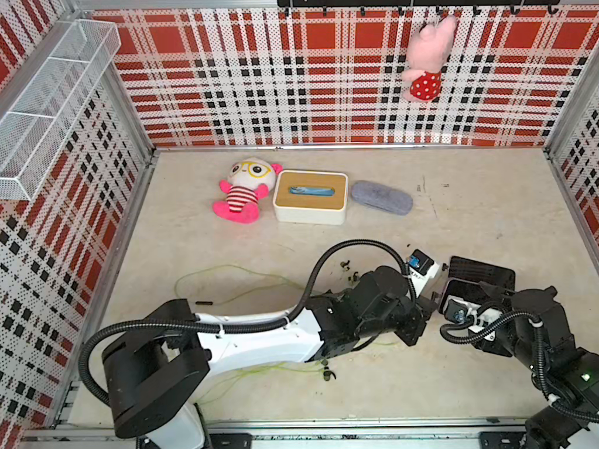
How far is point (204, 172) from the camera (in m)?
1.189
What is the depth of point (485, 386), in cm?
83.0
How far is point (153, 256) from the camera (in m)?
1.034
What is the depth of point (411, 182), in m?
1.154
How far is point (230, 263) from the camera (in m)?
1.009
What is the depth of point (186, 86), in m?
1.119
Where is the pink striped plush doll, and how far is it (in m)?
(250, 180), 1.081 m
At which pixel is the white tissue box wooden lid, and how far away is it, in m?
(310, 197), 1.053 m
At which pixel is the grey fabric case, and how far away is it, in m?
(366, 193), 1.089 m
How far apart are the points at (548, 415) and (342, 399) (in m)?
0.354
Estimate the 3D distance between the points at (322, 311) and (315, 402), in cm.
29.9
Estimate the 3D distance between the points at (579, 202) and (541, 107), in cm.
27.8
